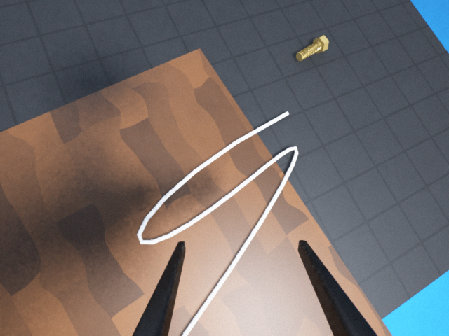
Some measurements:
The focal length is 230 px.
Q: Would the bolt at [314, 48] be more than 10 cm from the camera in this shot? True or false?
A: True
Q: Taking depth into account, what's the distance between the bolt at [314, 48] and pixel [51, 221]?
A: 37.3 cm
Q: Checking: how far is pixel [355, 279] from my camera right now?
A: Roughly 26.1 cm.
